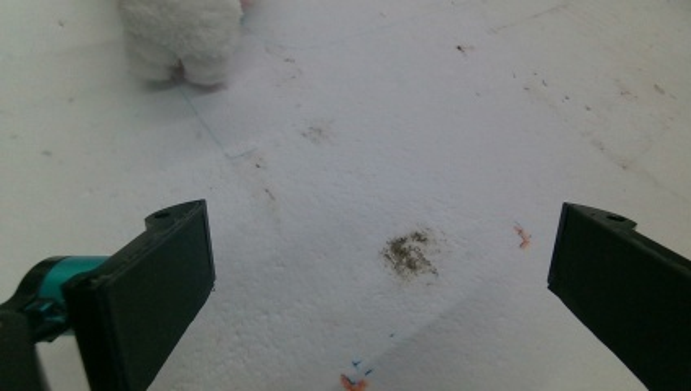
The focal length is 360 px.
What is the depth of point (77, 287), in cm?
5.4
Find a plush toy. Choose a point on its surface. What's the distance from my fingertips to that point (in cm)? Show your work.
Where the fingertips would meet: pixel (375, 219), depth ≈ 11.4 cm
Plush toy: pixel (181, 31), depth ≈ 14.5 cm
Forward = object depth − fingertip depth = 14.5 − 11.4 = 3.1 cm
Right of the fingertips ≈ -7.7 cm
Down from the fingertips ≈ -7.5 cm
Straight-line distance = √(forward² + right² + down²) = √(3.1² + (-7.7)² + (-7.5)²) = 11.2 cm
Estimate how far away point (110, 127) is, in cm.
15.8
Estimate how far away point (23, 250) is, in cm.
12.4
